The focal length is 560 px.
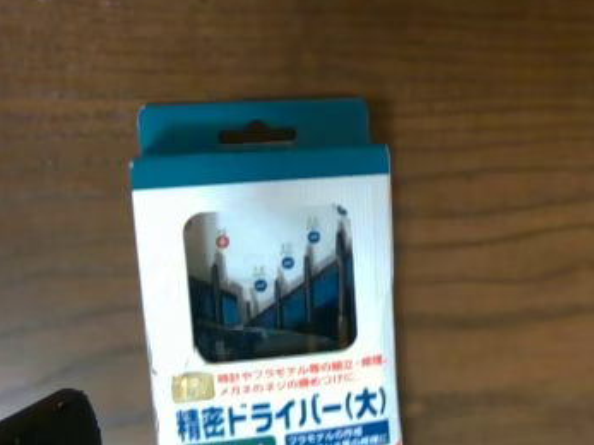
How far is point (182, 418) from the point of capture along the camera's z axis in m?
0.167

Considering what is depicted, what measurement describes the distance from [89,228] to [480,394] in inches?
5.79

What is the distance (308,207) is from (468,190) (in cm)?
5.9

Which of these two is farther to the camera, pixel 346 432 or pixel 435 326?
pixel 435 326

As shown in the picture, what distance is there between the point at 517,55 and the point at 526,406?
0.424ft

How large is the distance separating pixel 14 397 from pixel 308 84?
5.44 inches

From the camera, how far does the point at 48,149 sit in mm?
179

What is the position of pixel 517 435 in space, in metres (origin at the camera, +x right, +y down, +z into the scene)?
(0.083, 0.081, 0.201)

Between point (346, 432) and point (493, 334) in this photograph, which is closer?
point (346, 432)

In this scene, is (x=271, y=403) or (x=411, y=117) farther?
(x=411, y=117)

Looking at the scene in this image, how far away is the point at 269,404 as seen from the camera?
0.549 feet

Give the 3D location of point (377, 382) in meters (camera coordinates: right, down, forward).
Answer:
(0.025, 0.050, 0.170)

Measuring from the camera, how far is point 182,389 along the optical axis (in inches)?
6.53

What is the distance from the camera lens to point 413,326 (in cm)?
19.4

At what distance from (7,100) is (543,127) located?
0.177 m

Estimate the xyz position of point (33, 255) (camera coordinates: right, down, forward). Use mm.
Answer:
(-82, 11, 181)

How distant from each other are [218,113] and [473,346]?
121 mm

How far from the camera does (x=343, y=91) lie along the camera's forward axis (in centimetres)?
18.6

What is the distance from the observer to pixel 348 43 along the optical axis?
0.608ft

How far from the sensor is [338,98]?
186mm

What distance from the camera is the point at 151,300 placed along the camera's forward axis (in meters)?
0.164
